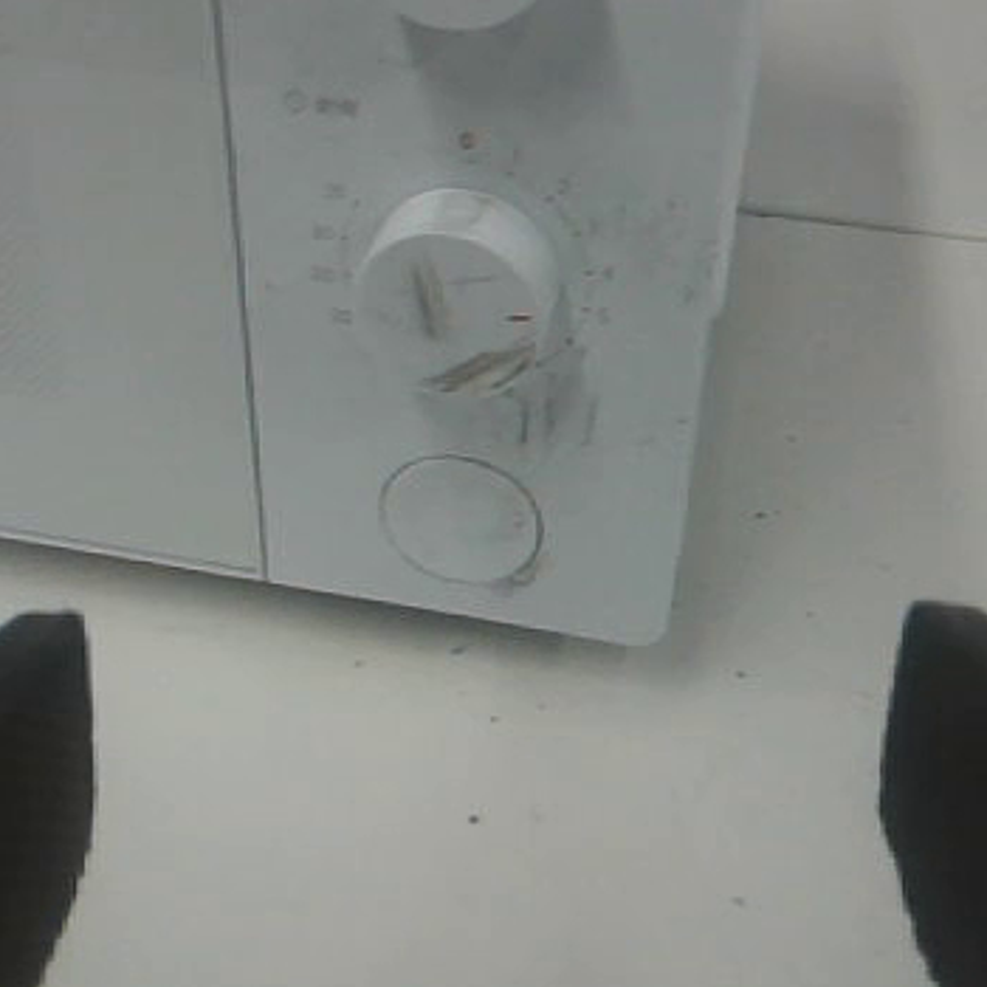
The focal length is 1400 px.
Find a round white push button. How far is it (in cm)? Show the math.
Position in the image: (466, 520)
Edge pixels: (382, 520), (540, 520)
Size in pixels = 540 - 382 = 158 px
True size: about 3.6 cm
Depth = focal length * true size / size in pixels = 1400 * 3.6 / 158 = 31.9 cm
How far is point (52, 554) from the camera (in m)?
0.361
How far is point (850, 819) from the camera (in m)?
0.301
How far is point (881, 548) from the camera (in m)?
0.376
